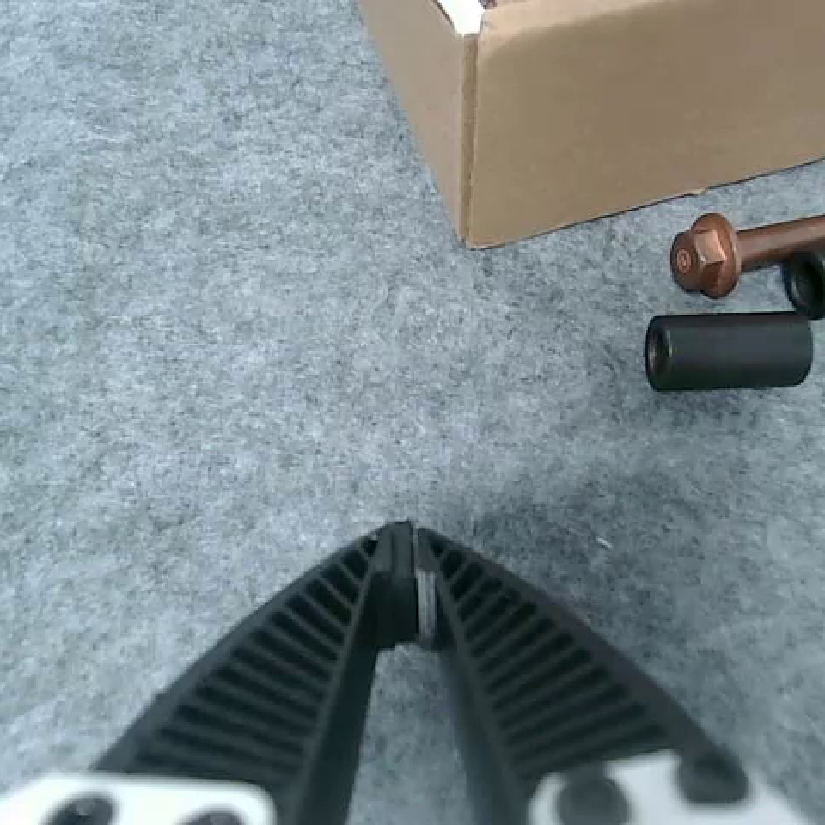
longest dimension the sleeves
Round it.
about 4 cm
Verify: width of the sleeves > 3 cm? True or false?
false
